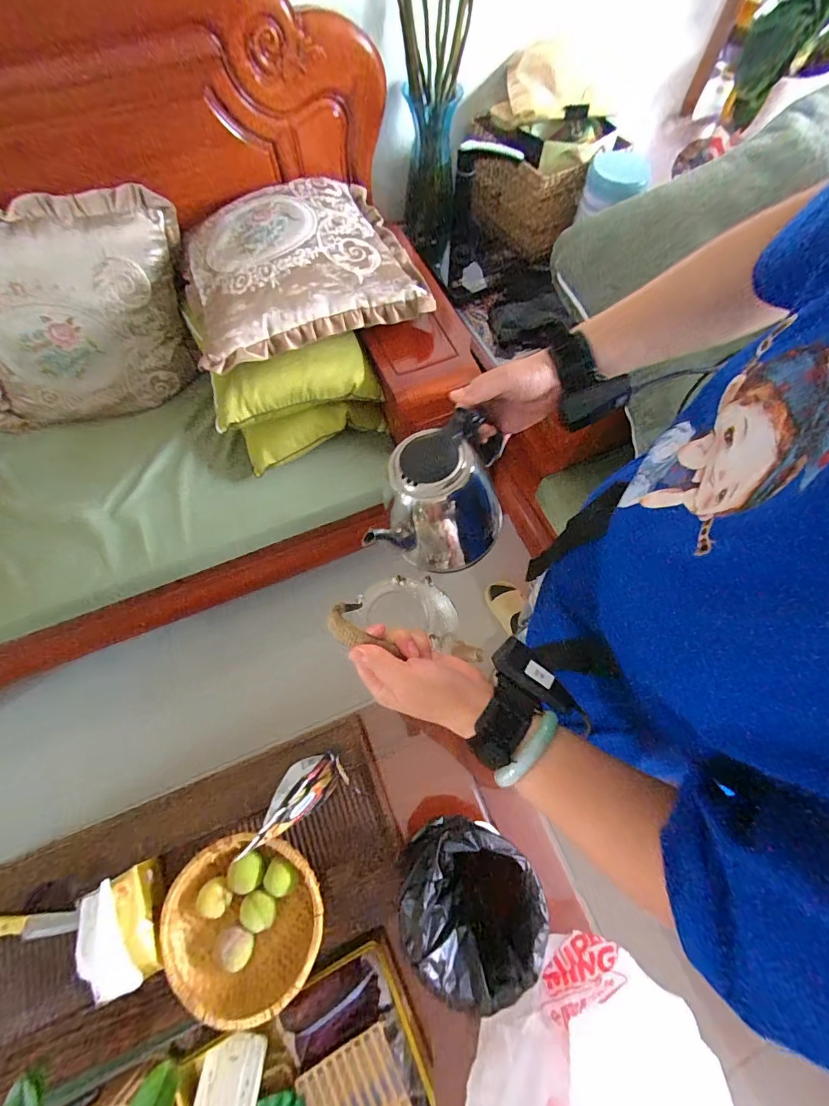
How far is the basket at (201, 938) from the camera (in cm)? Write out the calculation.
Opposite edges: (241, 833), (241, 1031)
Physical span ≈ 28.4 cm
Span in pixels = 1031 - 833 = 198 px
Focal length ≈ 430 px
Distance from the camera = focal length × physical span / span in pixels = 430 × 28.4 / 198 = 61.7 cm
